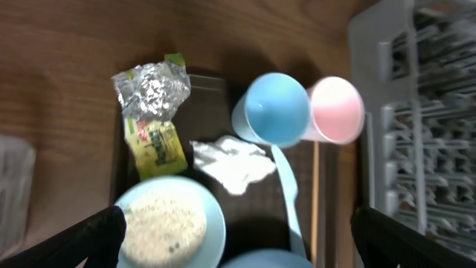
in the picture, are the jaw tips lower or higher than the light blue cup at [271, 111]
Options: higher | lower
lower
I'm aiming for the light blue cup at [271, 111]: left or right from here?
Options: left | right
right
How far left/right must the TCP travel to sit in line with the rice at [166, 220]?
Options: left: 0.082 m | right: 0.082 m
left: 0.082 m
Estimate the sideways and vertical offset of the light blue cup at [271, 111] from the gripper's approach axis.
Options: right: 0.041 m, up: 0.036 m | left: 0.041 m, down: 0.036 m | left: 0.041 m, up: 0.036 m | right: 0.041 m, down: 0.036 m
right: 0.041 m, down: 0.036 m
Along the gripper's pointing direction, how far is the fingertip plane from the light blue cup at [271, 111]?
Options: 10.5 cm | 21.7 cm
21.7 cm
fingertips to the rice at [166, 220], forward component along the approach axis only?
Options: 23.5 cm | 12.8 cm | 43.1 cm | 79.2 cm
12.8 cm
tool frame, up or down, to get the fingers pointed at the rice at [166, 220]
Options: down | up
down
